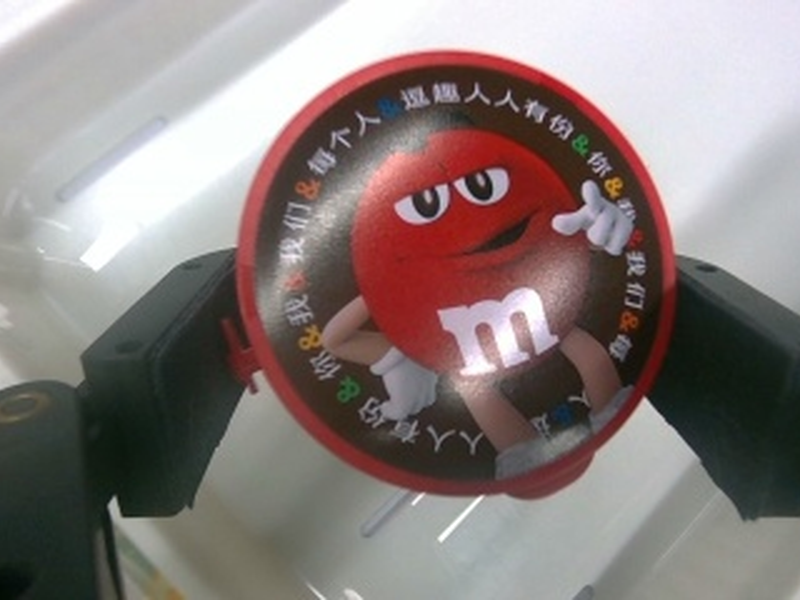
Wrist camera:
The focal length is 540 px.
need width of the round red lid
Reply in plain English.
About 5.9 cm.
